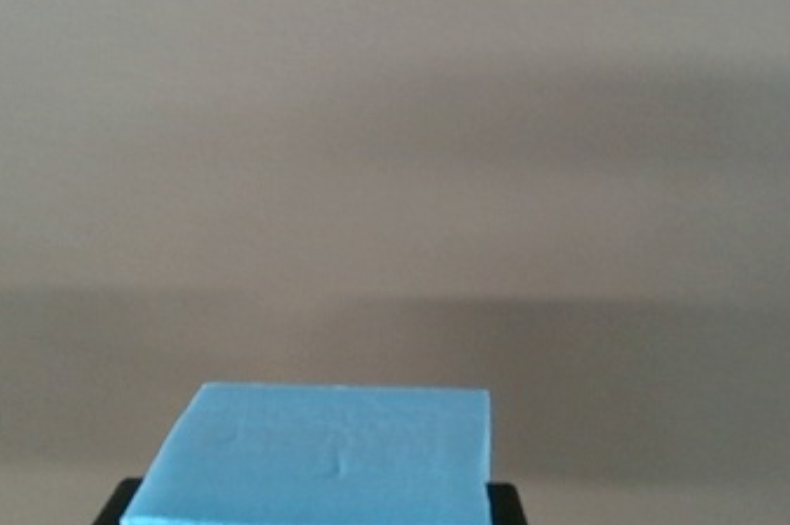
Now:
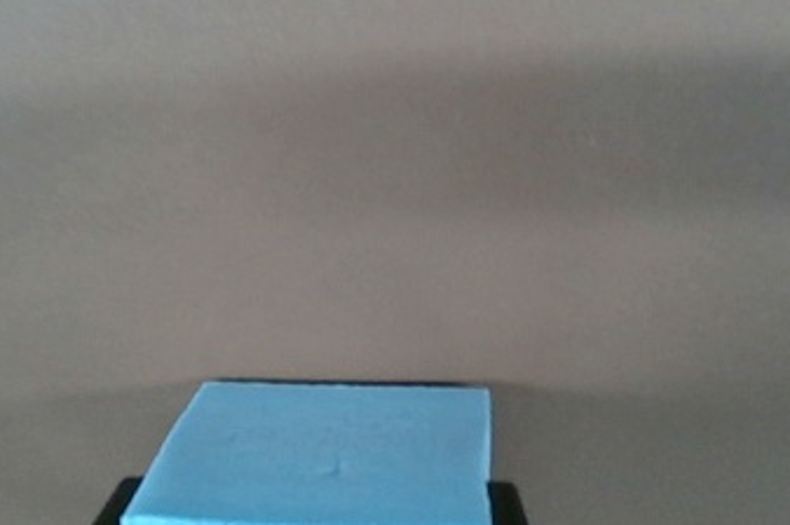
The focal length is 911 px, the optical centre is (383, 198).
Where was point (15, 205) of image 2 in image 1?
[366, 320]
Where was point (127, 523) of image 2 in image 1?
on the gripper
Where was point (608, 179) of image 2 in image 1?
[729, 325]
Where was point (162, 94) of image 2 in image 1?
[468, 262]
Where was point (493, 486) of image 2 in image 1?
on the gripper
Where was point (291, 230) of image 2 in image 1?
[535, 345]
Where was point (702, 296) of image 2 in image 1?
[778, 396]
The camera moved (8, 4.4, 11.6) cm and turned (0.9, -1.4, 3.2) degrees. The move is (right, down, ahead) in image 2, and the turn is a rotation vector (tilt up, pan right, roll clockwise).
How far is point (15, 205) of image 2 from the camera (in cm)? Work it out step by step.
Match in image 1: (366, 320)
Lens distortion: small
Corrected for the turn = (366, 320) rotated by (-0.9, 1.4, -3.2) degrees = (395, 335)
Parallax in x = 395 - 15 = 380 px
Pixels from centre = 395 - 383 = 12 px
Depth = (focal length * move right - pixels from centre * move ahead) / parallax = (911 * 8 - 12 * 11.6) / 380 = (7288 - 139.2) / 380 = 7148.8 / 380 = 18.8 cm
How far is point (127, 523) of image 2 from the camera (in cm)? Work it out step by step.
Match in image 1: it moves with the camera, so can't triangulate
Estimated depth ≈ 13.7 cm
